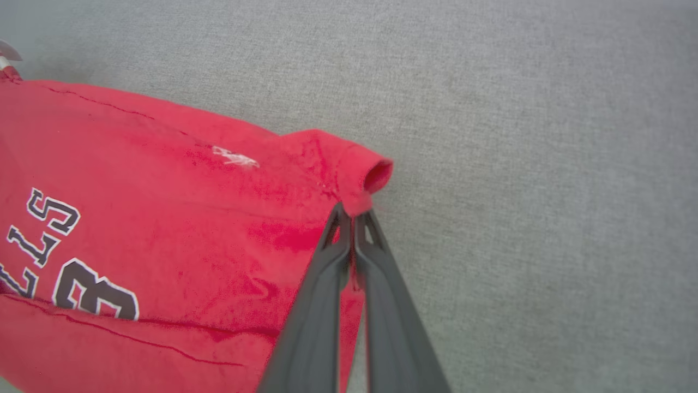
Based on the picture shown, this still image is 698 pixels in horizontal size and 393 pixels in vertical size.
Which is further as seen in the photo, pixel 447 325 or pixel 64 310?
pixel 64 310

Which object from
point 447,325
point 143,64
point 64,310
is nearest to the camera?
point 447,325

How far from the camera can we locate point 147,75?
0.765 ft

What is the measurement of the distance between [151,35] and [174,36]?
1.09 inches

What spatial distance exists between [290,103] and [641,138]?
231 mm

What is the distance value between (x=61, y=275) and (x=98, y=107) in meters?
0.14

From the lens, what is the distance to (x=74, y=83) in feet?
0.81

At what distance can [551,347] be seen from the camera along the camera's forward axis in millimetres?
137

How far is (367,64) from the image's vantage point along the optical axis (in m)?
0.20

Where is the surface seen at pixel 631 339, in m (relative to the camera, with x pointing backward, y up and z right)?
(-0.132, -0.078, 0.150)

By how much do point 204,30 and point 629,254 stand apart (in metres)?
0.36

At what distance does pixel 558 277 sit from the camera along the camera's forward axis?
0.14 meters

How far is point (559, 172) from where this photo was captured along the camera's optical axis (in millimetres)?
157

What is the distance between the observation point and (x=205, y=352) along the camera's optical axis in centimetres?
15.4

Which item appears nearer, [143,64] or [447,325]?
[447,325]

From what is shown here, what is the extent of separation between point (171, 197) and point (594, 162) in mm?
278

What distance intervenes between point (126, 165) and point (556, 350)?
309 millimetres

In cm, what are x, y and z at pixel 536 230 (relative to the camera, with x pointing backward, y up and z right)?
(-15.1, -2.1, 10.8)

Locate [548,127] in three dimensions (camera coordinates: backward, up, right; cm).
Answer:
(-16.5, 4.2, 12.7)

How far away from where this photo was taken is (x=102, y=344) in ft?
0.54

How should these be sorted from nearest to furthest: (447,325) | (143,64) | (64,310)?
(447,325) → (64,310) → (143,64)

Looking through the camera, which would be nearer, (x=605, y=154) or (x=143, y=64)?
(x=605, y=154)

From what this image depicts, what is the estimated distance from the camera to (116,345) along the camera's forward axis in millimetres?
163
